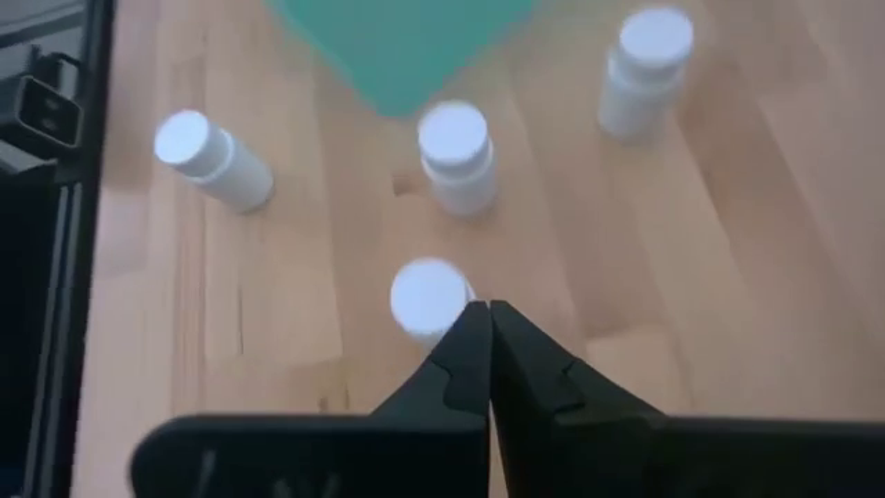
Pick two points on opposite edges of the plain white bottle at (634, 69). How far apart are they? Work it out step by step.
Actual span ≈ 3.9 cm
Edge pixels: (608, 61), (680, 84)
Span in the image = sqrt((680 - 608)^2 + (84 - 61)^2) = 76 px
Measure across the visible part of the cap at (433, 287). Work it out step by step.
Actual span ≈ 3.5 cm
Edge pixels: (402, 327), (451, 265)
Span in the image = sqrt((451 - 402)^2 + (327 - 265)^2) = 79 px
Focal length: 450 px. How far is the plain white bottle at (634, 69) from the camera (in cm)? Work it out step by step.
Distance = focal length * actual span / span in the image = 450 * 3.9 / 76 = 23.1 cm
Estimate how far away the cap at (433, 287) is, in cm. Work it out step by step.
Distance = focal length * actual span / span in the image = 450 * 3.5 / 79 = 19.9 cm
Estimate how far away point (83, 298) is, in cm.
32.0
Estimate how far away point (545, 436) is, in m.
0.061
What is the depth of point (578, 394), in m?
0.063
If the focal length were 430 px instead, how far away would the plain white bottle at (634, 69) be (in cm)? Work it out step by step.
Distance = focal length * actual span / span in the image = 430 * 3.9 / 76 = 22.1 cm
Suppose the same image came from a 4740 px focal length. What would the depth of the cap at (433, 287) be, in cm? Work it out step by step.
Distance = focal length * actual span / span in the image = 4740 * 3.5 / 79 = 210.0 cm
